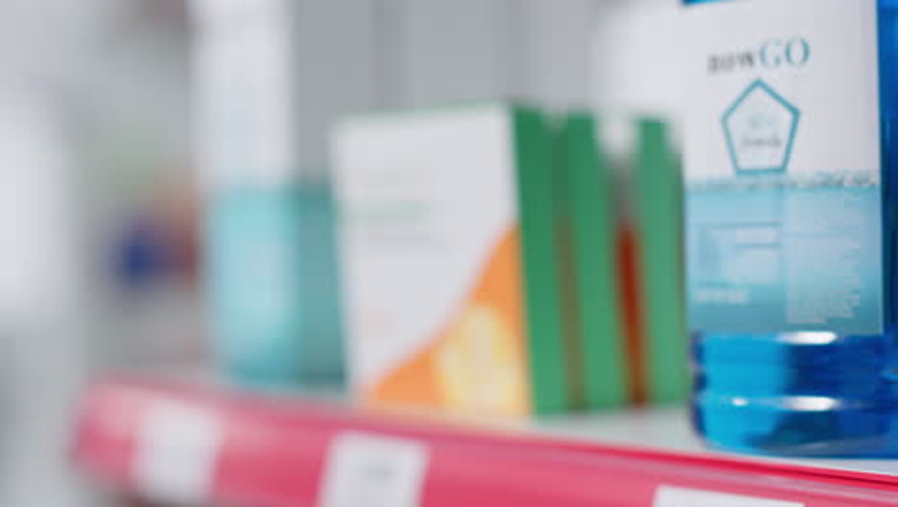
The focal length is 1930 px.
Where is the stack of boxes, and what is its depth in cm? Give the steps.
Location: (505, 262)
Opposite edges: (336, 196), (682, 323)
Size in pixels = sqrt((682 - 336)^2 + (323 - 196)^2) = 369 px
True size: about 14.0 cm
Depth = focal length * true size / size in pixels = 1930 * 14.0 / 369 = 73.2 cm
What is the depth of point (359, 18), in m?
0.865
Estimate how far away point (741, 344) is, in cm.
60.3
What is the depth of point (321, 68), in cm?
83.9
